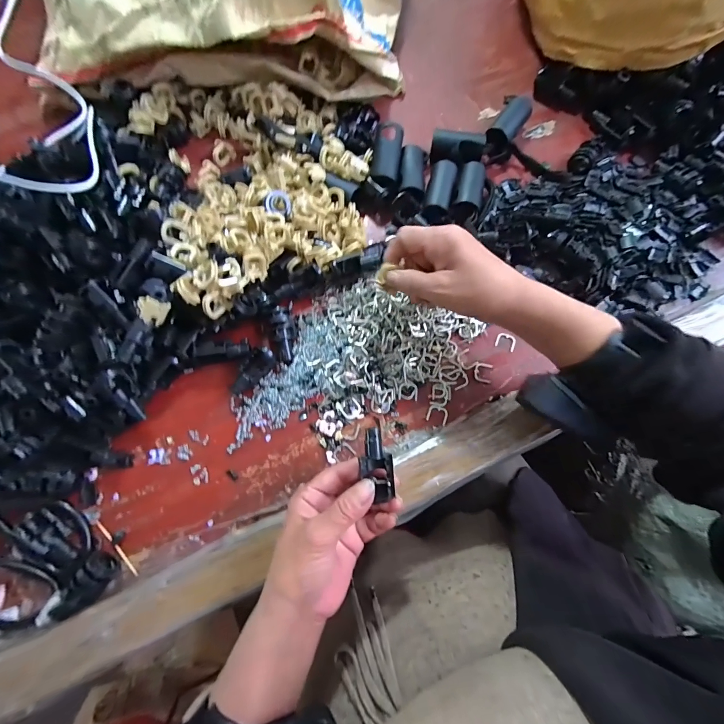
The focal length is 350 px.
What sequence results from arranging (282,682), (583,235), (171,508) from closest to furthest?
(282,682), (171,508), (583,235)

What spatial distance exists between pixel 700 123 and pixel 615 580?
487 mm

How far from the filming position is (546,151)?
0.417m

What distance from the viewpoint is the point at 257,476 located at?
0.322 meters

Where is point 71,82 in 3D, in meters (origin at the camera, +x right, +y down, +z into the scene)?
(-0.349, -0.335, 0.417)

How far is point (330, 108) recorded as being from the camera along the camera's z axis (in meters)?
0.420

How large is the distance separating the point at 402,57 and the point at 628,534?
0.681m

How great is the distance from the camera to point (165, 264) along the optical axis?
31.7 centimetres

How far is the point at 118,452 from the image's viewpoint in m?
0.325

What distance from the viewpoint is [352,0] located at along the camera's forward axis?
38.3 cm

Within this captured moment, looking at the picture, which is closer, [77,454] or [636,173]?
[77,454]

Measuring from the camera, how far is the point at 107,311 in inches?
12.65

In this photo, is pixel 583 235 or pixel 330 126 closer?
pixel 583 235

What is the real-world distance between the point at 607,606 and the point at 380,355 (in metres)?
0.277

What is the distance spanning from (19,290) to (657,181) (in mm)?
672

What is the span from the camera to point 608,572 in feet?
1.043

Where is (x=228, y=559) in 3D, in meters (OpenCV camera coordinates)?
(-0.111, 0.163, 0.288)

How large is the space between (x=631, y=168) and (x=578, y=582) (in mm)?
453

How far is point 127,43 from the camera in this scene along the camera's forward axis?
14.92 inches

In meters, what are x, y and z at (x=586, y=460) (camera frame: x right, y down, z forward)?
(0.298, 0.131, 0.455)

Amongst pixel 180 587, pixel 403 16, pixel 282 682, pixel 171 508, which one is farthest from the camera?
pixel 403 16

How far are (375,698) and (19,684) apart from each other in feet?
0.894

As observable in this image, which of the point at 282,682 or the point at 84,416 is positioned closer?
the point at 282,682
